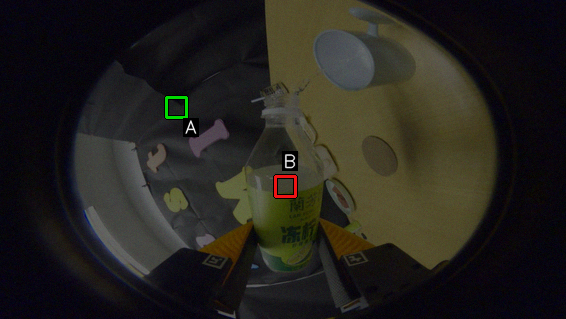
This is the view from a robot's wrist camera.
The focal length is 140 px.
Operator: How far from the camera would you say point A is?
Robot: approx. 72.9 cm
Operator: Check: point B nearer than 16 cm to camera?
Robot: yes
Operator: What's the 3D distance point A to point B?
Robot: approx. 115.6 cm
